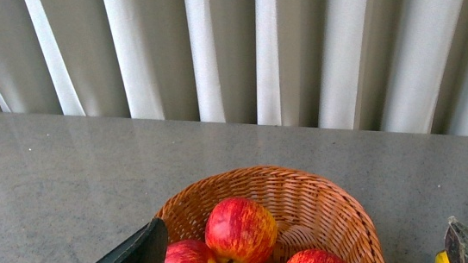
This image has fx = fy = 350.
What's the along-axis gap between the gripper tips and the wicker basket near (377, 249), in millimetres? Estimated 153 mm.
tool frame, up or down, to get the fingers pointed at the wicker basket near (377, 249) You'd move down.
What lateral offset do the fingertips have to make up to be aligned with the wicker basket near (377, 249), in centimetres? Estimate: 8.8 cm to the right.
